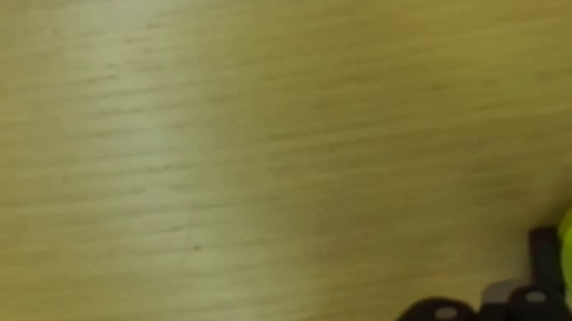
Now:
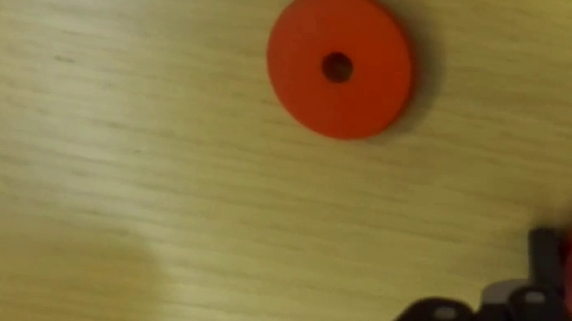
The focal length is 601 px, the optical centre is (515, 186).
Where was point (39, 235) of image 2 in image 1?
[501, 214]
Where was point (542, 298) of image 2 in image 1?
on the gripper
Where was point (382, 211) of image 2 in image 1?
out of view
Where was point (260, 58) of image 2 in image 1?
out of view
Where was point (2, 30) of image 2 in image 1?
[438, 11]
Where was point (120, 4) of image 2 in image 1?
out of view
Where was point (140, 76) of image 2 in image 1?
out of view
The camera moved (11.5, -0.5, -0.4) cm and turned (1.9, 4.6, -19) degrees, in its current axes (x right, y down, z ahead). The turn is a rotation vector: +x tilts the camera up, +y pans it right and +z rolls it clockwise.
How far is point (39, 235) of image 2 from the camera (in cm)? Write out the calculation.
Match in image 1: (501, 214)
Lens distortion: small
Without the rotation = (501, 214) rotated by (-1.9, -4.6, 19) degrees = (442, 220)
Disparity in x = 442 - 39 = 403 px
Pixels from centre = 442 - 515 = -73 px
Depth = (focal length * move right - pixels from centre * move ahead) / disparity = (601 * 11.5 - (-73) * (-0.4)) / 403 = (6911.5 - 29.2) / 403 = 6882.3 / 403 = 17.1 cm
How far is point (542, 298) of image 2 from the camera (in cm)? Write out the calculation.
Match in image 1: it moves with the camera, so can't triangulate
Depth by eye: about 12.5 cm
